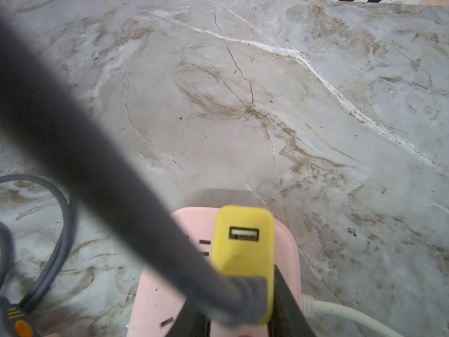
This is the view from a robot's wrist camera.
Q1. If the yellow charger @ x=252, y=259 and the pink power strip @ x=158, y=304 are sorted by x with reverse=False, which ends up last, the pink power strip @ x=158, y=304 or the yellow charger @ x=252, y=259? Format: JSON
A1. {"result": "the yellow charger"}

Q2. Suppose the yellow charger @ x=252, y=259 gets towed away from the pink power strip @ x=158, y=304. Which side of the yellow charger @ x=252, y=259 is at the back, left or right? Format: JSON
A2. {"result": "left"}

